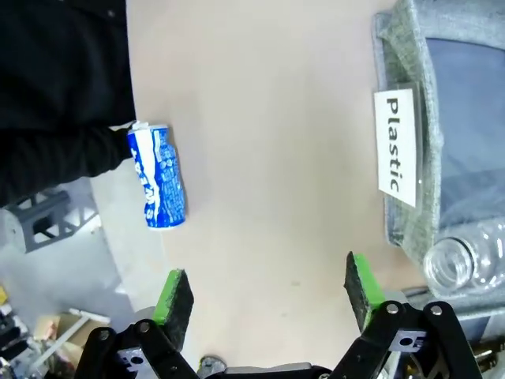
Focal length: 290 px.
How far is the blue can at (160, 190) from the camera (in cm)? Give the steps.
Physical span: about 13.0 cm
Endpoints: (146, 122), (169, 228)
Span in the image = sqrt((169 - 146)^2 + (228 - 122)^2) = 108 px
Distance from the camera = focal length * physical span / span in the image = 290 * 13.0 / 108 = 34.9 cm
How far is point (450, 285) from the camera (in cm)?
16.4
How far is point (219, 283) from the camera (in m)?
0.398
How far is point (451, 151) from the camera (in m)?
0.269
